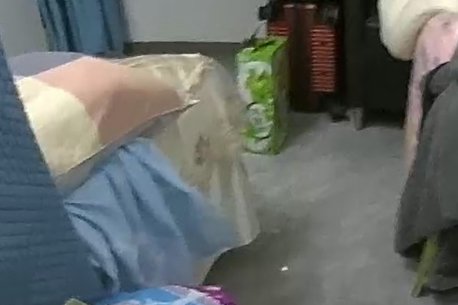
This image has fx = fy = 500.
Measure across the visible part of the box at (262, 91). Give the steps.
Physical span ≈ 37.8 cm
Opposite edges: (260, 39), (265, 154)
Apparent span = √((265 − 260)² + (154 − 39)²) = 115 px
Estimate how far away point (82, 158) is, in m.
0.566
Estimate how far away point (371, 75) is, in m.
1.635
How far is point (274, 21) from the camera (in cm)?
168.3
